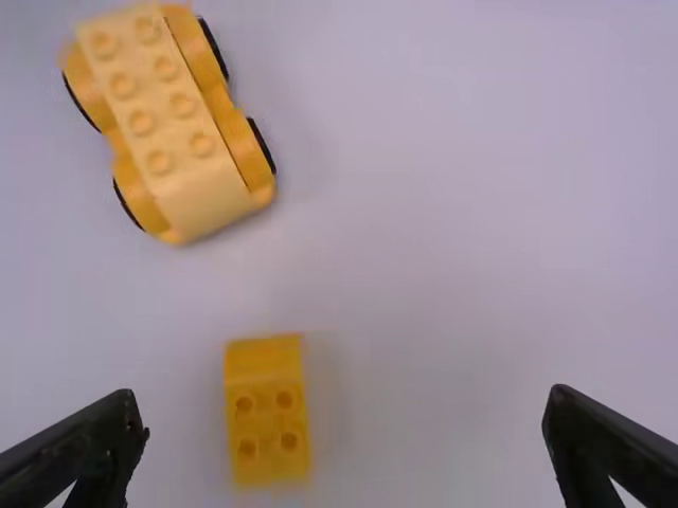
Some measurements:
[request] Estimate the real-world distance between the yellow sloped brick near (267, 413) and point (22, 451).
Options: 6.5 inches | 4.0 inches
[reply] 4.0 inches
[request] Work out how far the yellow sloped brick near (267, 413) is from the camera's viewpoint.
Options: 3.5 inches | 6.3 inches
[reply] 6.3 inches
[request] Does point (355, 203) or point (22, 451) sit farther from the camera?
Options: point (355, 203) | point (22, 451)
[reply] point (355, 203)
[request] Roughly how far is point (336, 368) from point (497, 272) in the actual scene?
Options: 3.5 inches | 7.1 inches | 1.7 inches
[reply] 3.5 inches
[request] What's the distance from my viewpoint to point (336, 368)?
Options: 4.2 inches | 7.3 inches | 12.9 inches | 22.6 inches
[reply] 7.3 inches
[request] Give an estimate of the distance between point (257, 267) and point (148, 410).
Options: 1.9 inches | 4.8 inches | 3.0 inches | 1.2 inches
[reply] 3.0 inches
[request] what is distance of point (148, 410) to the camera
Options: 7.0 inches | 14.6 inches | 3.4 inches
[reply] 7.0 inches
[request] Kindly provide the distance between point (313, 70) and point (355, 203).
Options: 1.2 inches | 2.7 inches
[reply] 2.7 inches
